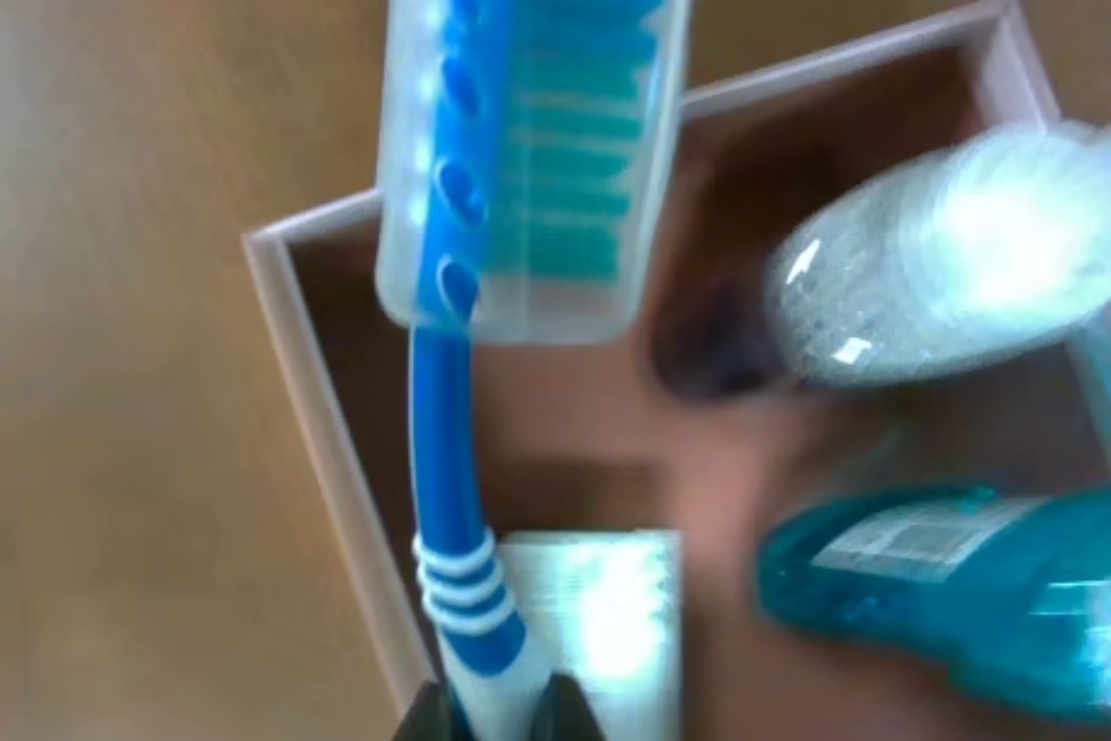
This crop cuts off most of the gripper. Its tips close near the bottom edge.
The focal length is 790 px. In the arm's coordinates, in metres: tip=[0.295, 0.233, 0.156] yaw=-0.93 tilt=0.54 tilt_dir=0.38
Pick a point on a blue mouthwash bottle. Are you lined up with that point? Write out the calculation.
Blue mouthwash bottle: at (1073, 596)
Where the gripper would land: (398, 584)
Offset right in the image: about 0.121 m
Offset up in the image: about 0.010 m
Image right, in the arm's axes = (cos(yaw), sin(yaw)) = (cos(-0.93), sin(-0.93)) = (0.598, -0.802)
Image up, in the arm's axes = (-sin(yaw), cos(yaw)) = (0.802, 0.598)
Move = offset right * image right + offset up * image up = 0.121 * (0.598, -0.802) + 0.010 * (0.802, 0.598) = (0.080, -0.091) m
Target = tip + move = (0.295, 0.233) + (0.080, -0.091) = (0.375, 0.142) m
Distance to move = sqrt(0.080^2 + (-0.091)^2) = 0.121 m
Lined up (within 0.02 m)? 0.121 >= 0.02, so no
